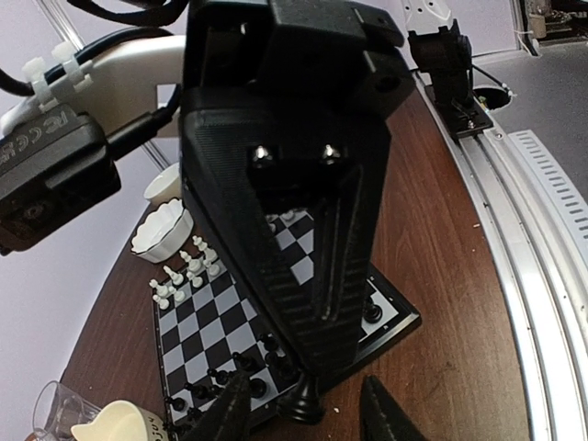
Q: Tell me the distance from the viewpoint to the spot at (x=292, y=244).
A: It's 37.3 centimeters away.
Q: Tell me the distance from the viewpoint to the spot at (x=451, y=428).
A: It's 18.1 centimeters away.
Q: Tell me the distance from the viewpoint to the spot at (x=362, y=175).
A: It's 9.3 centimeters away.
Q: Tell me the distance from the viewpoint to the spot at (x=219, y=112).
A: It's 7.5 centimeters away.
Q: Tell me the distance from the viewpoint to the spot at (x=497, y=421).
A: It's 16.8 centimeters away.
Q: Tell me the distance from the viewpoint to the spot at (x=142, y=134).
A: It's 8.8 centimeters away.
